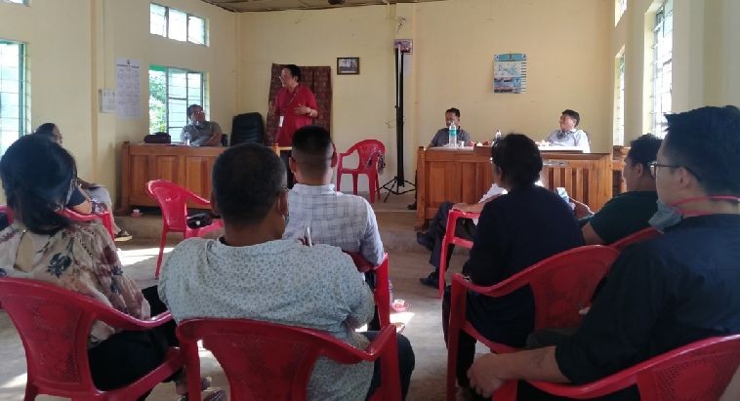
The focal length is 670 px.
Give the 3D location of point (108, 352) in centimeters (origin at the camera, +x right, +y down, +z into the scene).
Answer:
(-72, 42, 184)

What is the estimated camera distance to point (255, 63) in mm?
9922

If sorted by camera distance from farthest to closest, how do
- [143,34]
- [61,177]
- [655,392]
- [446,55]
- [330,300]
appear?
1. [446,55]
2. [143,34]
3. [61,177]
4. [330,300]
5. [655,392]

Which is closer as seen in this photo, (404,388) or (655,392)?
(655,392)

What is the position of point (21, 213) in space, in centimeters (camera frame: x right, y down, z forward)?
(-95, 3, 183)

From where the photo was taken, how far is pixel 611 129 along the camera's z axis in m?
8.22

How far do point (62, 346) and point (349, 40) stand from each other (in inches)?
321

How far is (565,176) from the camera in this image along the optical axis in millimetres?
5059

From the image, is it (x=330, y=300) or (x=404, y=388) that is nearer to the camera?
(x=330, y=300)

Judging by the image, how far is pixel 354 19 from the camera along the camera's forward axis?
9.38 m

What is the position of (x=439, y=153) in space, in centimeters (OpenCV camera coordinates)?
(58, -39, 553)

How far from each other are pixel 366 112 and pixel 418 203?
155 inches

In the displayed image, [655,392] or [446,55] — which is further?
[446,55]

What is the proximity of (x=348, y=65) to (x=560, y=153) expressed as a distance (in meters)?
4.95

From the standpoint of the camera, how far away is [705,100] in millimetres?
3193

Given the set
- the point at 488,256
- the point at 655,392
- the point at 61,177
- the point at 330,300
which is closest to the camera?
the point at 655,392

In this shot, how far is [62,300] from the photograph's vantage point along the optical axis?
5.53ft

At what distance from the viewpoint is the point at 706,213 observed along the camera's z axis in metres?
1.32

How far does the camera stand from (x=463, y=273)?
255 centimetres

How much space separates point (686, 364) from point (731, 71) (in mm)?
2140

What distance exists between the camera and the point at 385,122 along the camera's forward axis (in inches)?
370

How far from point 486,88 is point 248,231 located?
788 centimetres

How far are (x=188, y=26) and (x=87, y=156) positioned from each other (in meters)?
2.81
